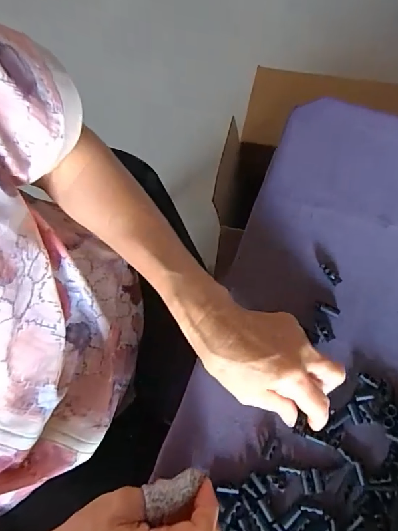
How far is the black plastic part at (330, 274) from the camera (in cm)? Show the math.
Edges: (321, 263), (337, 285)
Real span ≈ 2.5 cm
Span in pixels = √((337 − 321)² + (285 − 263)²) = 27 px
Focal length ≈ 400 px
Distance from the camera = focal length × real span ÷ span in pixels = 400 × 2.5 ÷ 27 = 37.0 cm
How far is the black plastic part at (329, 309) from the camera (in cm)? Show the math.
Edges: (316, 304), (339, 314)
Real span ≈ 2.3 cm
Span in pixels = √((339 − 316)² + (314 − 304)²) = 25 px
Distance from the camera = focal length × real span ÷ span in pixels = 400 × 2.3 ÷ 25 = 36.8 cm
